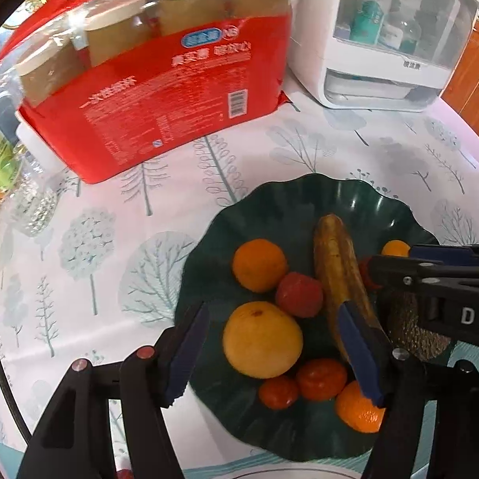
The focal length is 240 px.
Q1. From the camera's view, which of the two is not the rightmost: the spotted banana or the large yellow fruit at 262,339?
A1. The large yellow fruit

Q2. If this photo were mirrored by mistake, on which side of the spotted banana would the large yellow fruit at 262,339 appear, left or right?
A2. Right

